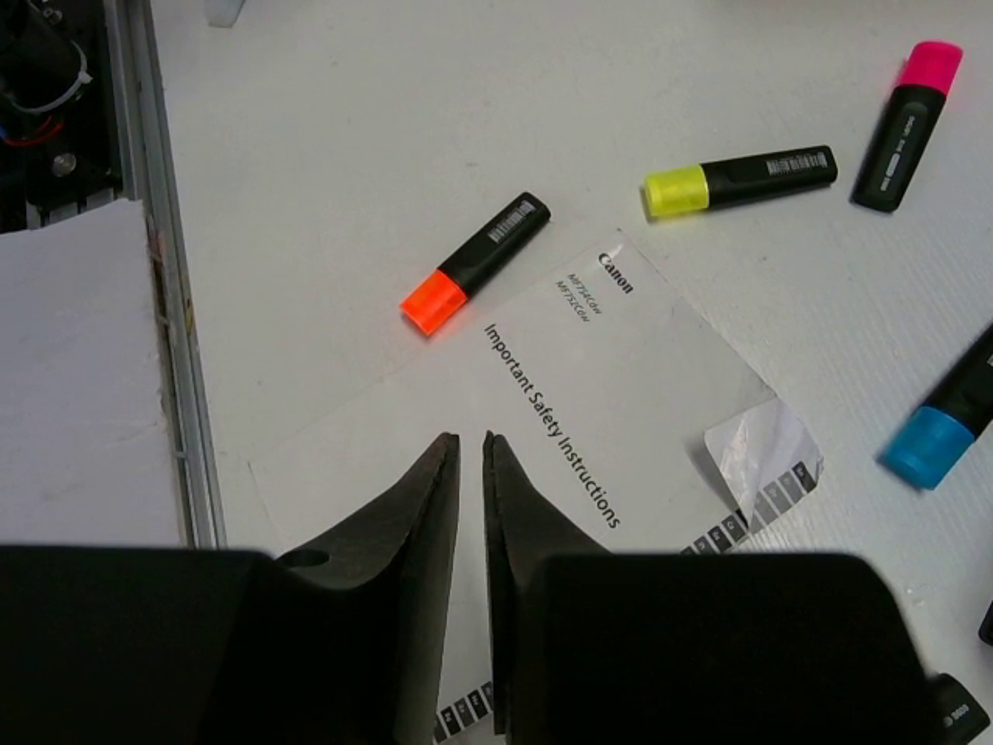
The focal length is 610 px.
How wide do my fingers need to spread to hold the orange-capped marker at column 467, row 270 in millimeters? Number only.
24
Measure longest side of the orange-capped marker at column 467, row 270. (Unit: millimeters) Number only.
105
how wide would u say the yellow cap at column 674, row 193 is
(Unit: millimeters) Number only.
24
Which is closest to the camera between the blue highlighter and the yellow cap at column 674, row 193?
blue highlighter
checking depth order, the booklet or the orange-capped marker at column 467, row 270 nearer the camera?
booklet
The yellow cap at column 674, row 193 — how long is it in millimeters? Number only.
34
